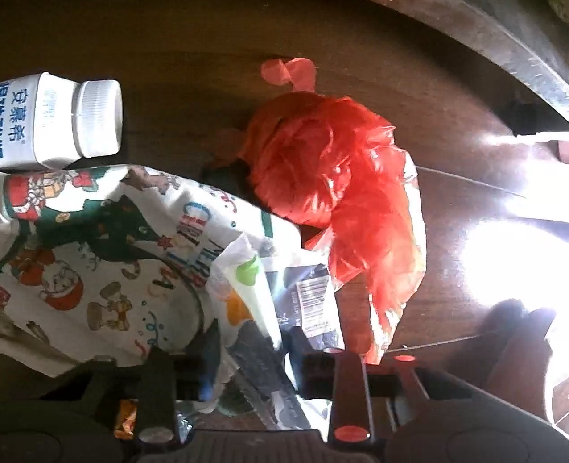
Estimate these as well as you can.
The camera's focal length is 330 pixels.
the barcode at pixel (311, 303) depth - 16.9 centimetres.
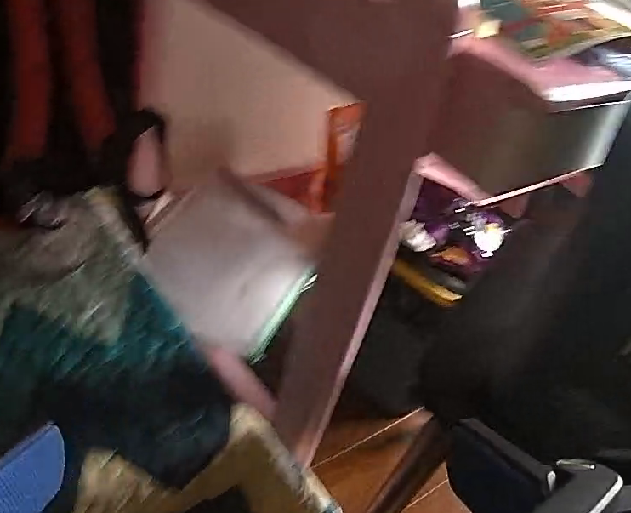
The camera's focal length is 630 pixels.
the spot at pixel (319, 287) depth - 59.9 centimetres.
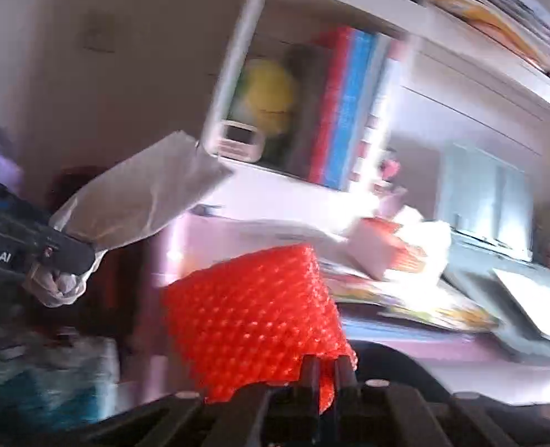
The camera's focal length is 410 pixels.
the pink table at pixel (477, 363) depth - 45.9 centimetres.
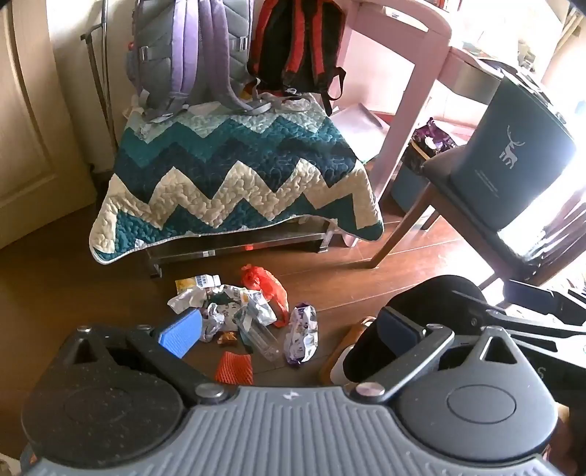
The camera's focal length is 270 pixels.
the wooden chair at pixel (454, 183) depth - 55.7 centimetres.
